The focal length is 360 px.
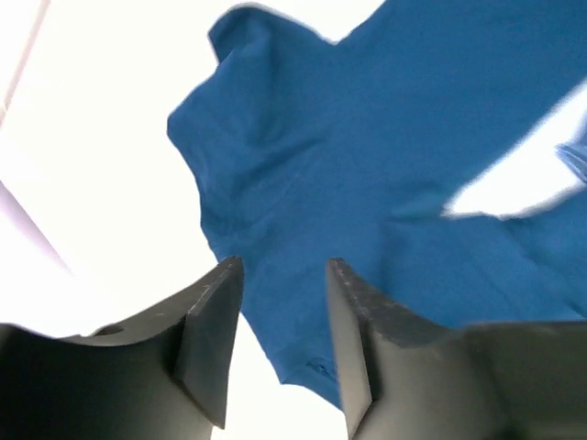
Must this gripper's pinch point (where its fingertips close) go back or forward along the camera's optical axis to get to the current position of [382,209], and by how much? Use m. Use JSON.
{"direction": "forward", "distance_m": 0.108}

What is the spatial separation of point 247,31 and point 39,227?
13.68 inches

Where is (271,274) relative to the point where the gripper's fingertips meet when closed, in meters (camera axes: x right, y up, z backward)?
(-0.015, -0.025, -0.150)

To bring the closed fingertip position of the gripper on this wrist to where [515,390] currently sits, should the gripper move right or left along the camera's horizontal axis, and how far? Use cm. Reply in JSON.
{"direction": "right", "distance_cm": 2.4}

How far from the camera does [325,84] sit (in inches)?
9.84

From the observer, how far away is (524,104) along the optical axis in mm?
211

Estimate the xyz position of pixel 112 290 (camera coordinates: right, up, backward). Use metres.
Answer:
(-0.206, -0.073, -0.400)

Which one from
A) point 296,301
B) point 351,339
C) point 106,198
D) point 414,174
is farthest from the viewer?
point 106,198

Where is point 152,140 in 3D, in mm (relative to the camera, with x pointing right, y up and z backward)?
(-132, 78, -329)

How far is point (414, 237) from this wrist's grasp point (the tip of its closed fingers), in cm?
13.8

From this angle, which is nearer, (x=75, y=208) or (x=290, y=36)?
(x=290, y=36)

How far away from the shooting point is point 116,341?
0.060 metres

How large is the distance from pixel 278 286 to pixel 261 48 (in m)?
0.183

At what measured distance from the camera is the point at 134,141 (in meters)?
0.338

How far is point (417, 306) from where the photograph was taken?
0.848ft

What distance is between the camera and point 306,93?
0.839 feet

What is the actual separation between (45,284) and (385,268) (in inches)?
15.52

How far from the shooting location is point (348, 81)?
0.798 feet

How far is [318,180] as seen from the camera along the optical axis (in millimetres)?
268

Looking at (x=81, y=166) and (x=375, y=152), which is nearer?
(x=375, y=152)

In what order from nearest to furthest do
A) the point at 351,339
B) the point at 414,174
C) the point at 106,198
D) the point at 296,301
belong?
the point at 351,339
the point at 414,174
the point at 296,301
the point at 106,198

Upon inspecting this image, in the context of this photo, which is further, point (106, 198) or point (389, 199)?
point (106, 198)

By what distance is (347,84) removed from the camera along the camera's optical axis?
9.62 inches

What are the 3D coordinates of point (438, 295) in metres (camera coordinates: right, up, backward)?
(0.101, -0.050, -0.254)

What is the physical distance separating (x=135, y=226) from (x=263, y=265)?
0.153m

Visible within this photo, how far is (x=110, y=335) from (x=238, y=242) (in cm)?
23.9

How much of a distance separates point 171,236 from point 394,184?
216 mm
